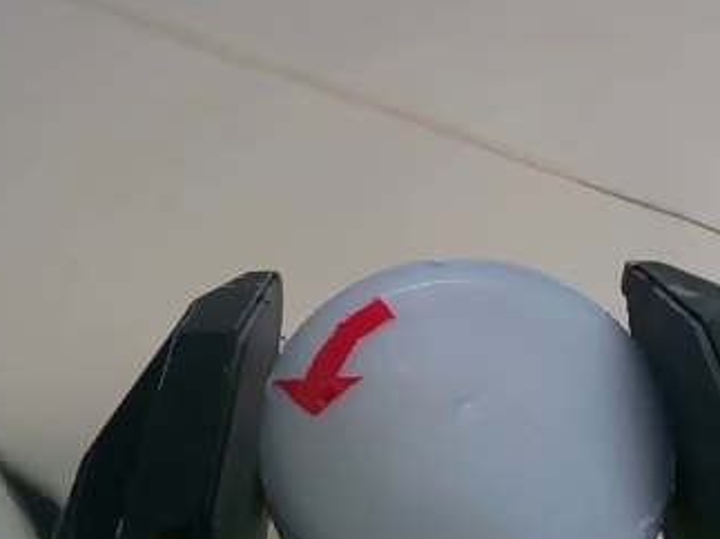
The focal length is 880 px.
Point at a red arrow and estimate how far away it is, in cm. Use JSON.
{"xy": [322, 386], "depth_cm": 11.0}
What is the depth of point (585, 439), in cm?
10.4
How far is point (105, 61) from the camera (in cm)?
67.2
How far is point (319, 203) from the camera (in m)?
0.513
